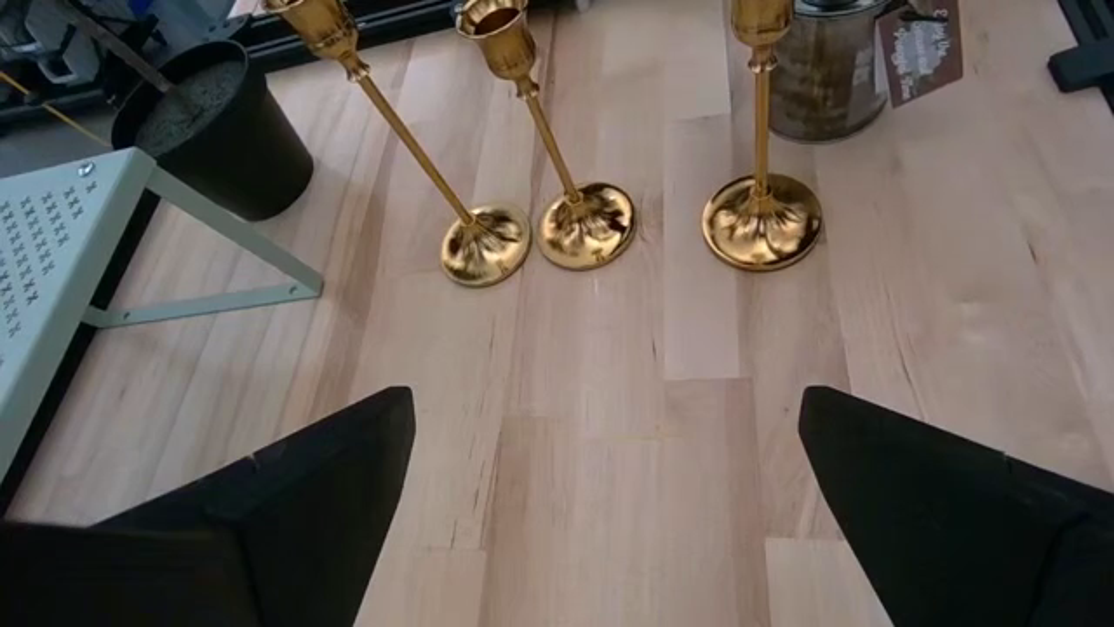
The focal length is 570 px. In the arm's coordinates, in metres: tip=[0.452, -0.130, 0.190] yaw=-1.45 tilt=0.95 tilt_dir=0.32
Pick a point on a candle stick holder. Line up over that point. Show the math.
Candle stick holder: at (585, 227)
Spot straight below the gripper: (691, 569)
Gap right in the picture ≈ -0.040 m
Gap up in the picture ≈ 0.198 m
Picture right, in the arm's axes = (cos(yaw), sin(yaw)) = (cos(-1.45), sin(-1.45)) = (0.121, -0.993)
Picture up, in the arm's axes = (-sin(yaw), cos(yaw)) = (0.993, 0.121)
Move = gap right × picture right + gap up × picture up = -0.040 × (0.121, -0.993) + 0.198 × (0.993, 0.121) = (0.192, 0.064) m
New position = tip + move = (0.452, -0.130) + (0.192, 0.064) = (0.644, -0.066) m
Distance to move = √(0.192² + 0.064²) = 0.202 m
Lined up before the move (within 0.02 m)? 0.202 ≥ 0.02, so no
